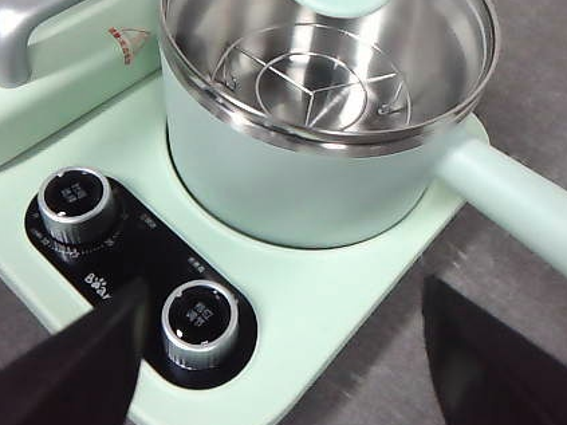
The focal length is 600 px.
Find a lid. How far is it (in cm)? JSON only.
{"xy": [337, 58], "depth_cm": 33.9}
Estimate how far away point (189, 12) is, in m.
0.298
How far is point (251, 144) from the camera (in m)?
0.247
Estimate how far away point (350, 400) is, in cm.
31.6
